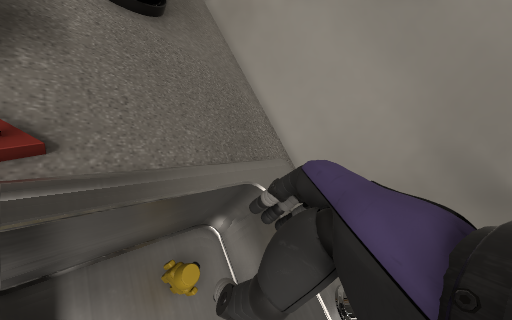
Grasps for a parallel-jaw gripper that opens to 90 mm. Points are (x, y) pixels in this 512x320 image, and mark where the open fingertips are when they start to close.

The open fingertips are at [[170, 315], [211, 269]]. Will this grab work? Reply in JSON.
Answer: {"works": false, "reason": "slips"}

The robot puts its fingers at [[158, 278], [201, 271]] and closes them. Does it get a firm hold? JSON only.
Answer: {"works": true}

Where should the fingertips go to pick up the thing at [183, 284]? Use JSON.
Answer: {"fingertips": [[160, 285], [201, 267]]}

